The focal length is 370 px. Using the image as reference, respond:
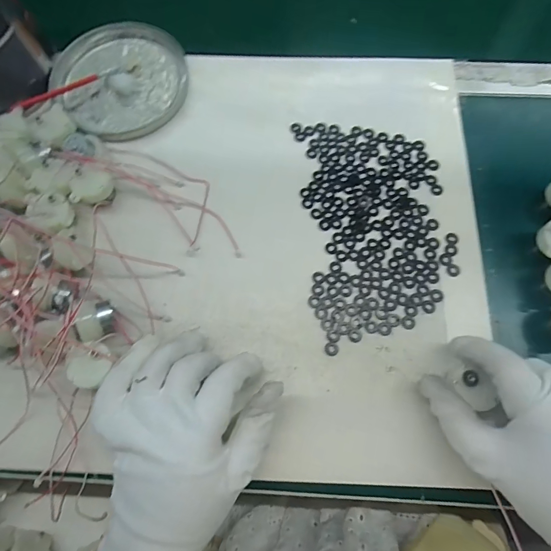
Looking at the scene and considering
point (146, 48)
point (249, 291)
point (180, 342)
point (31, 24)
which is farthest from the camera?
point (146, 48)

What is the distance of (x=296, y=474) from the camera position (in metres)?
0.263

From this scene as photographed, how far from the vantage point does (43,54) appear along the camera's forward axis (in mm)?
346

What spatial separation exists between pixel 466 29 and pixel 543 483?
3.236 feet

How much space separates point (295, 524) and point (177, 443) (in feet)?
0.657

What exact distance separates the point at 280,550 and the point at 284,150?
1.162ft

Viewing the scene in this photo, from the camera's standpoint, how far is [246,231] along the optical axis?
0.315 metres

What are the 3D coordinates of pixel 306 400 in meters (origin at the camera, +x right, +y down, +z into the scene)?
(0.023, 0.093, 0.275)

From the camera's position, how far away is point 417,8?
2.808 feet

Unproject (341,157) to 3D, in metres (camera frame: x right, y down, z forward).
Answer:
(0.061, -0.108, 0.337)

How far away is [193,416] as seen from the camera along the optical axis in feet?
0.732

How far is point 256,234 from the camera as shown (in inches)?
12.39

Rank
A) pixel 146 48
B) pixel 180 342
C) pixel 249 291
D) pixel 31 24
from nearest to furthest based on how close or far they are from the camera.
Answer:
1. pixel 180 342
2. pixel 249 291
3. pixel 31 24
4. pixel 146 48

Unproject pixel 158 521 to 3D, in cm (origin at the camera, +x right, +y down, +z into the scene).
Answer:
(-6.8, 14.3, 21.4)

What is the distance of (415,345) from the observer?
28.4 centimetres

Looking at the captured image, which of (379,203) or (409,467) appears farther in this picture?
(379,203)

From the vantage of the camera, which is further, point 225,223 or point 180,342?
point 225,223

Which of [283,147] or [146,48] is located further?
[146,48]

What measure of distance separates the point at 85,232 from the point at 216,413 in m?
0.185

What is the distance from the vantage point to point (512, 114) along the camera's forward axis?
349mm

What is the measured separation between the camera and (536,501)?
0.202 meters

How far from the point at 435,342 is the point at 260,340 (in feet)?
0.442

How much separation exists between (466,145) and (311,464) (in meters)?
0.305
